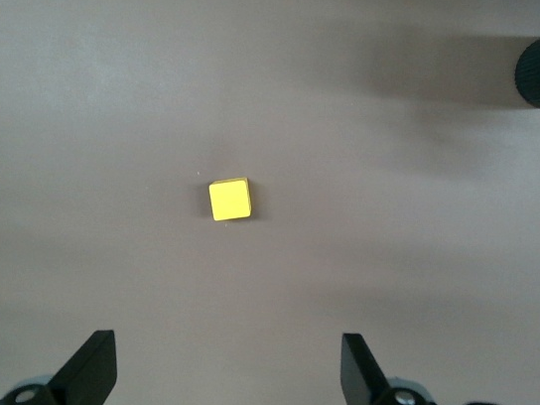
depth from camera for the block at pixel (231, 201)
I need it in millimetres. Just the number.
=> 511
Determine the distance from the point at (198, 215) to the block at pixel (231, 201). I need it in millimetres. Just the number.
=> 79
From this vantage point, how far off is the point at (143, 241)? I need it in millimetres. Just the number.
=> 568
